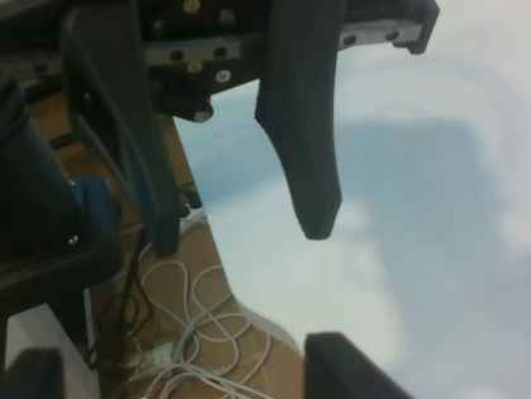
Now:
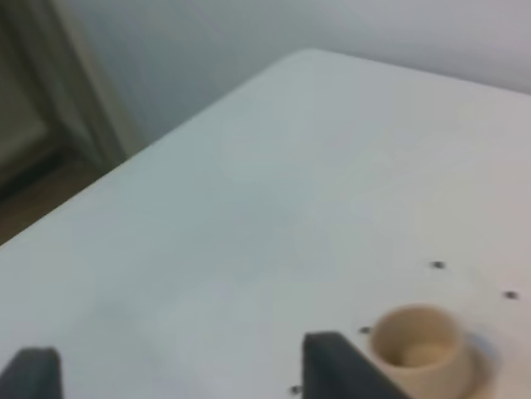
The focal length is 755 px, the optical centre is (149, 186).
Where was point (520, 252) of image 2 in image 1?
out of view
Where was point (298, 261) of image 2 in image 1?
out of view
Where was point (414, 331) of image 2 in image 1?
out of view
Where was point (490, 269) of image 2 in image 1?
out of view
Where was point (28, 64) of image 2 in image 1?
out of view
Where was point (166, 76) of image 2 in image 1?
out of view
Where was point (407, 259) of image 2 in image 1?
out of view
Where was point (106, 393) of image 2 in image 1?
[406, 127]
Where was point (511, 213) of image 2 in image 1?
out of view
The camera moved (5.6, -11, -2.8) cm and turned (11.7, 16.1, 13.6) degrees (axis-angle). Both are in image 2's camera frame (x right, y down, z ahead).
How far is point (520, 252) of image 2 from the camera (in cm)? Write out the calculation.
Same point in image 1: out of view, so can't triangulate
Depth by eye ≈ 53.0 cm
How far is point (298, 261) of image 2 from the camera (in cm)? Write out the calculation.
Same point in image 1: out of view, so can't triangulate
Depth by eye ≈ 61.1 cm
